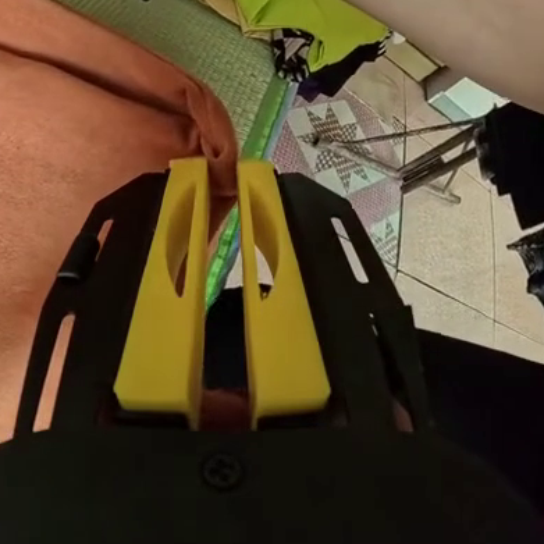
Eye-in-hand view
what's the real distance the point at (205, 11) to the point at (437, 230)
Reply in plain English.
Straight-line distance, the point at (205, 11) to the point at (437, 230): 1746 millimeters.
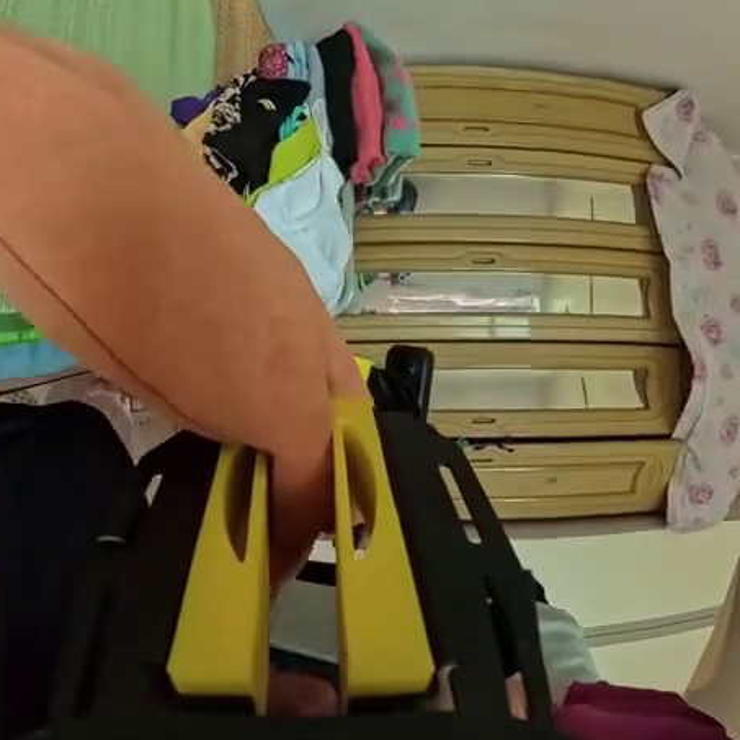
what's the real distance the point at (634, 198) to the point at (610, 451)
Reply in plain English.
Straight-line distance, the point at (634, 198) to the point at (610, 451): 1289 millimeters.
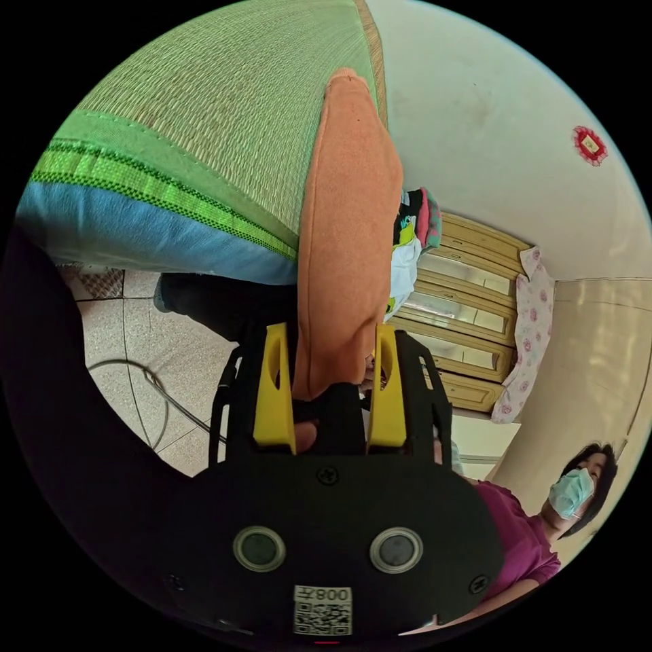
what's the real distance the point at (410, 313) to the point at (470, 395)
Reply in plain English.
Straight-line distance, the point at (410, 313) to the point at (470, 395): 1338 millimeters.
